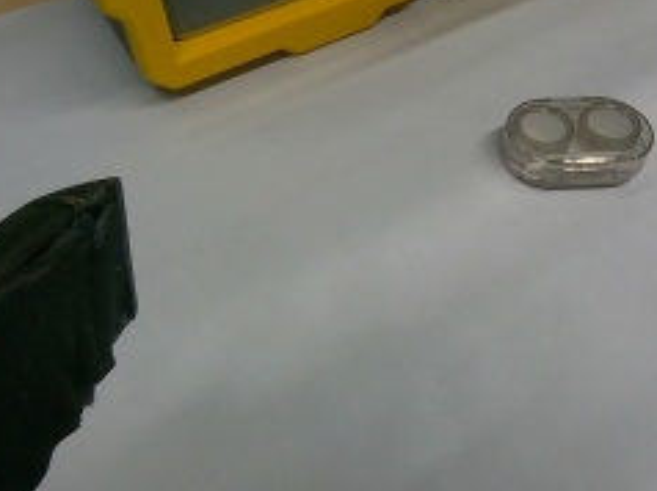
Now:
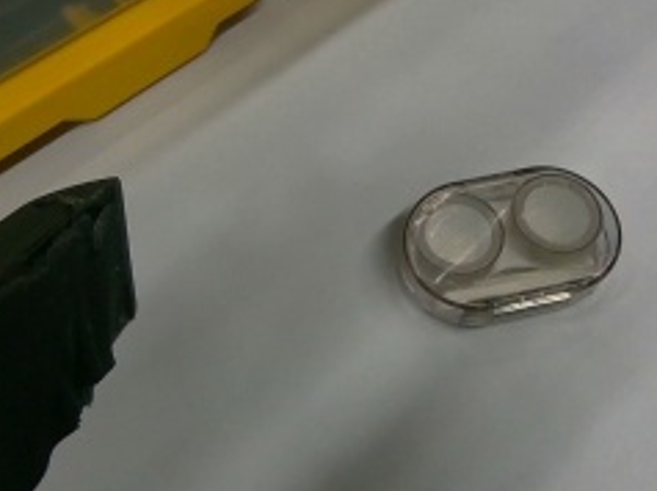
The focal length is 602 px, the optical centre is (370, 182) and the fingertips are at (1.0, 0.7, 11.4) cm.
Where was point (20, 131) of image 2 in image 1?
[256, 47]
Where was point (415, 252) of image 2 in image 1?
[509, 135]
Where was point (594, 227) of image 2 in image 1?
[635, 131]
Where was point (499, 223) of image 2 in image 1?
[570, 124]
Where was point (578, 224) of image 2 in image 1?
[624, 129]
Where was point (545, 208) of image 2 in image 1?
[602, 119]
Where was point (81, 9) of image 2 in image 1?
out of view
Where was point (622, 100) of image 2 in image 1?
out of view
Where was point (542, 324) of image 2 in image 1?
[596, 194]
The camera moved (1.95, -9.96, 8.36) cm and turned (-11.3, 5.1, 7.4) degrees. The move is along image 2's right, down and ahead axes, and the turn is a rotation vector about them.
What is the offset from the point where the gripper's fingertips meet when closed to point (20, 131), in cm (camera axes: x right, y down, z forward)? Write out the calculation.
In image 1: (256, 47)
Lens distortion: small
With the camera's turn undone = (256, 47) rotated by (11.3, -5.1, -7.4) degrees = (164, -68)
Shift in y = -68 - 131 = -199 px
Pixels from centre = -68 - 182 = -250 px
Depth = (focal length * move down - pixels from centre * move ahead) / shift = (602 * (-9.96) - (-250) * 8.36) / (-199) = (-5995.92 - (-2090)) / (-199) = -3905.92 / (-199) = 19.6 cm
Right of the camera = (x - centre x) * depth / focal length = (20 - 370) * 19.6 / 602 = -11.4 cm
Down from the camera = (y - centre y) * depth / focal length = (131 - 182) * 19.6 / 602 = -1.7 cm
From the fingertips = (right, down, depth) - fingertips = (-11.4, -1.7, 19.6) - (1.0, 0.7, 11.4) = (-12.4, -2.4, 8.2) cm
Between the fingers? no
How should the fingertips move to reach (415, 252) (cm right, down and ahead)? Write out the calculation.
In image 1: (509, 135)
Lens distortion: small
With the camera's turn undone = (509, 135) rotated by (11.3, -5.1, -7.4) degrees = (443, -1)
Shift in y = -1 - 252 = -253 px
Pixels from centre = -1 - 182 = -183 px
Depth = (focal length * move down - pixels from centre * move ahead) / shift = (602 * (-9.96) - (-183) * 8.36) / (-253) = (-5995.92 - (-1529.88)) / (-253) = -4466.04 / (-253) = 17.7 cm
Right of the camera = (x - centre x) * depth / focal length = (415 - 370) * 17.7 / 602 = 1.3 cm
Down from the camera = (y - centre y) * depth / focal length = (252 - 182) * 17.7 / 602 = 2.1 cm
From the fingertips = (right, down, depth) - fingertips = (1.3, 2.1, 17.7) - (1.0, 0.7, 11.4) = (0.3, 1.4, 6.3) cm
Between the fingers? no
